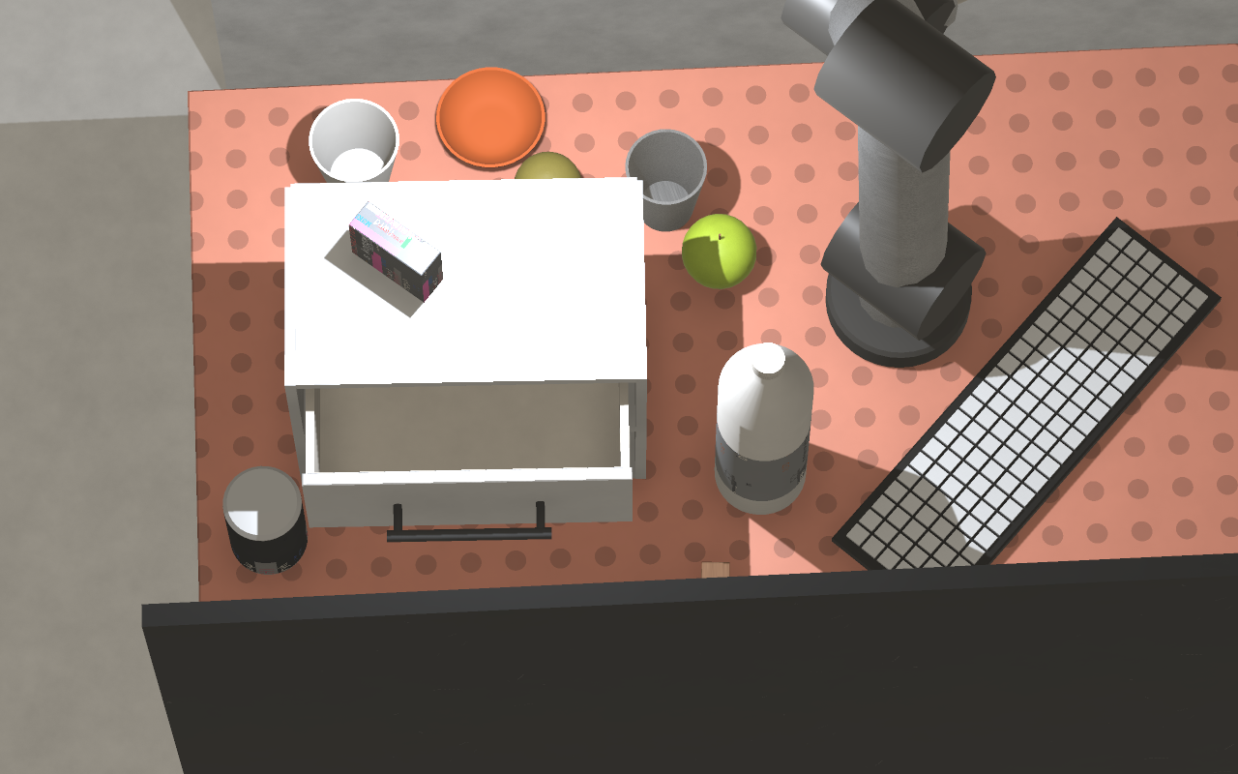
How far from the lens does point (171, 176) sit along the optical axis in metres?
6.102

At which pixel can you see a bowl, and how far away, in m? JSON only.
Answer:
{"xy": [490, 117], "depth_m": 5.205}

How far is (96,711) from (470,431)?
1086 mm

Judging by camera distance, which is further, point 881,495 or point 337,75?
point 337,75

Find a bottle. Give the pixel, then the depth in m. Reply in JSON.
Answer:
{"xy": [763, 428], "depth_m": 4.845}

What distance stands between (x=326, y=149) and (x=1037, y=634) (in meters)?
0.970

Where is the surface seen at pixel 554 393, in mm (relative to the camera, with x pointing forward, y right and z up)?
(4955, -60, -6)

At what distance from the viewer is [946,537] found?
5044mm

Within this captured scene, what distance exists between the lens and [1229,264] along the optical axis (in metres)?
5.155

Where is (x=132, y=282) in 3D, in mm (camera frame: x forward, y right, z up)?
(6058, -557, 120)

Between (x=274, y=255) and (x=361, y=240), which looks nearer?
(x=361, y=240)

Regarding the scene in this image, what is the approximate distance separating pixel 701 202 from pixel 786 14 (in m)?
0.445

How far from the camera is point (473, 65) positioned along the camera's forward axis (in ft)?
19.896

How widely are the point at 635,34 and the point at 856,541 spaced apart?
44.41 inches

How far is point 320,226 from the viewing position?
15.985 ft

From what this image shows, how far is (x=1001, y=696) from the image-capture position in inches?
187.47

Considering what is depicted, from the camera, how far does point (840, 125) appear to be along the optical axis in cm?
520.6

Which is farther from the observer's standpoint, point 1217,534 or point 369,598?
point 1217,534

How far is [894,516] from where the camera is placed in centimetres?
504.9
